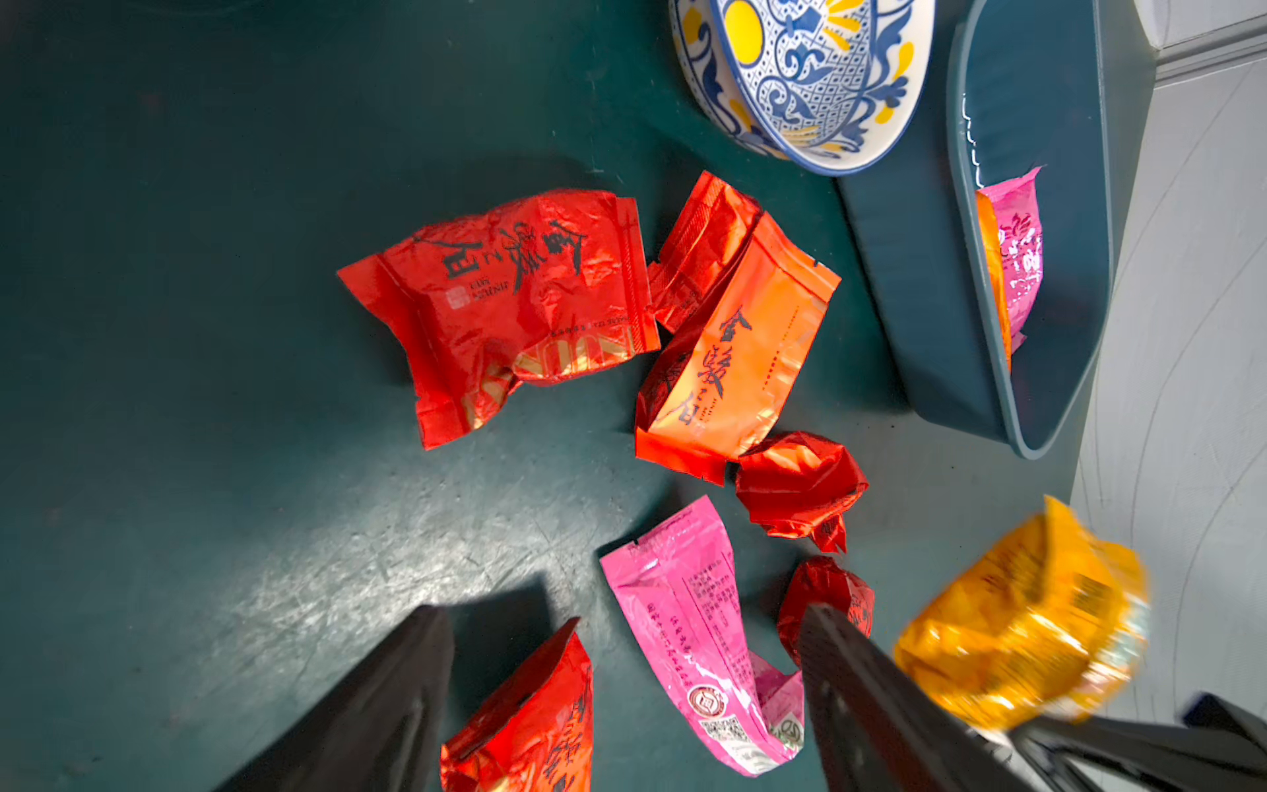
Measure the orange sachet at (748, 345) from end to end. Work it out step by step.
True span: about 9.9 cm
Edge pixels: (663, 465), (812, 257)
Span in the image = sqrt((812 - 663)^2 + (465 - 257)^2) = 256 px
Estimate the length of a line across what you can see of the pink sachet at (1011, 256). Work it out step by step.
True span: about 11.7 cm
Edge pixels: (1010, 180), (1013, 350)
Span in the image = sqrt((1013 - 1010)^2 + (350 - 180)^2) = 170 px
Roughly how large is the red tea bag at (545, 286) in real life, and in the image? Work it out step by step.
True span: about 8.2 cm
Edge pixels: (405, 349), (641, 244)
Span in the image = sqrt((641 - 405)^2 + (349 - 244)^2) = 258 px
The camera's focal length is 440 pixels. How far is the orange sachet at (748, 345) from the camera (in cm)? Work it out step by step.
Distance = focal length * true span / span in the image = 440 * 9.9 / 256 = 17.0 cm
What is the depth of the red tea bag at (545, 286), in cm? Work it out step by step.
Distance = focal length * true span / span in the image = 440 * 8.2 / 258 = 14.0 cm
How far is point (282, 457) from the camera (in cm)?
12.6
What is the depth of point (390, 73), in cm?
12.8
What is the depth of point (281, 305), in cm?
12.2
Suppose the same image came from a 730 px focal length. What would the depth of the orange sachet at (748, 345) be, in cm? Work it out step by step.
Distance = focal length * true span / span in the image = 730 * 9.9 / 256 = 28.2 cm
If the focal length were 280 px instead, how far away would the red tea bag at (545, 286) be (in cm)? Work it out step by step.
Distance = focal length * true span / span in the image = 280 * 8.2 / 258 = 8.9 cm
